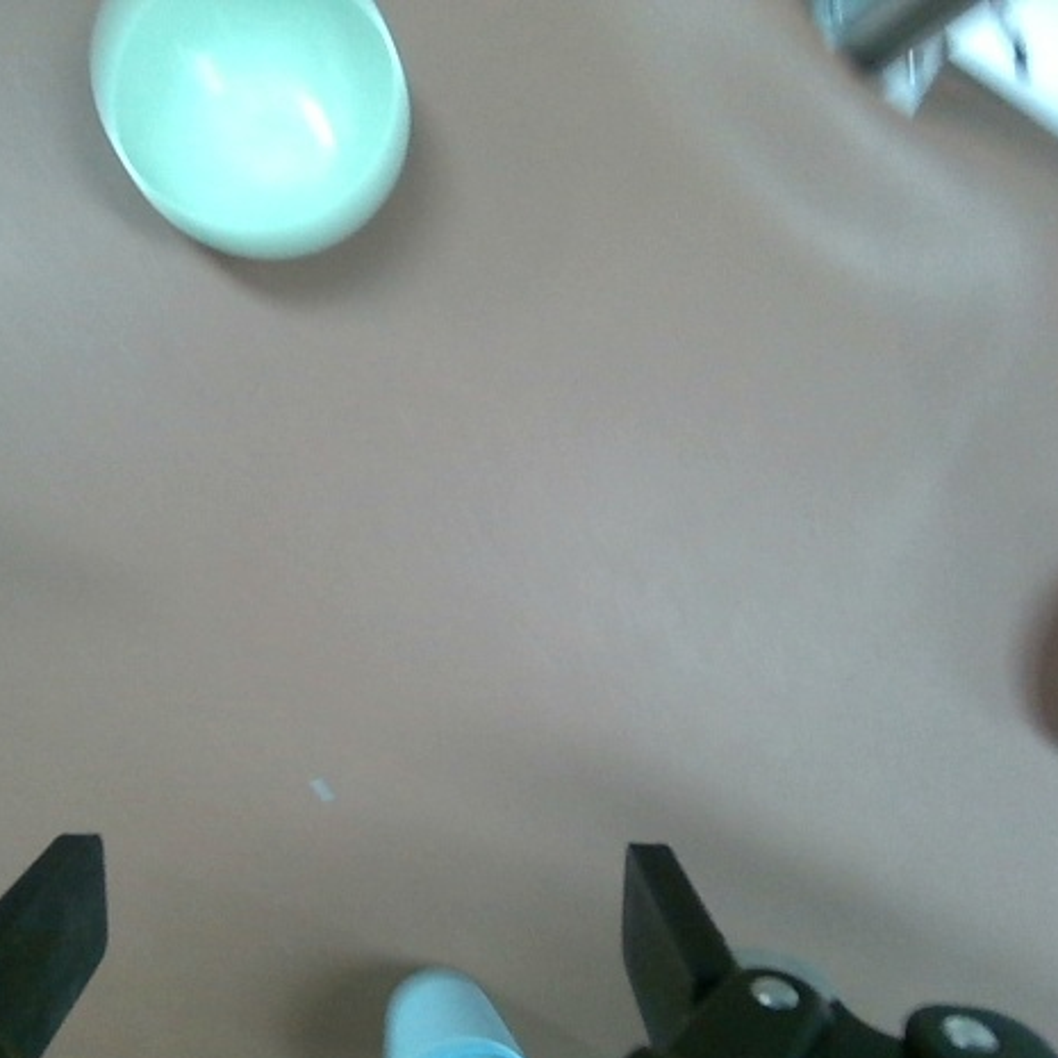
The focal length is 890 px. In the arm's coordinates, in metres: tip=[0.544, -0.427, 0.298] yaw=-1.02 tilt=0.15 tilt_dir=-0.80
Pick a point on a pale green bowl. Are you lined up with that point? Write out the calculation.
Pale green bowl: pixel (255, 114)
Going straight down, the gripper lands at: (318, 642)
Gap right in the picture ~ -0.025 m
Gap up in the picture ~ 0.267 m
Picture right, in the arm's axes = (cos(yaw), sin(yaw)) = (cos(-1.02), sin(-1.02)) = (0.523, -0.852)
Picture up, in the arm's axes = (-sin(yaw), cos(yaw)) = (0.852, 0.523)
Move = gap right * picture right + gap up * picture up = -0.025 * (0.523, -0.852) + 0.267 * (0.852, 0.523) = (0.214, 0.161) m
Target = tip + move = (0.544, -0.427) + (0.214, 0.161) = (0.758, -0.266) m
Length of the move = sqrt(0.214**2 + 0.161**2) = 0.268 m
Lined up (within 0.02 m)? 0.268 >= 0.02, so no
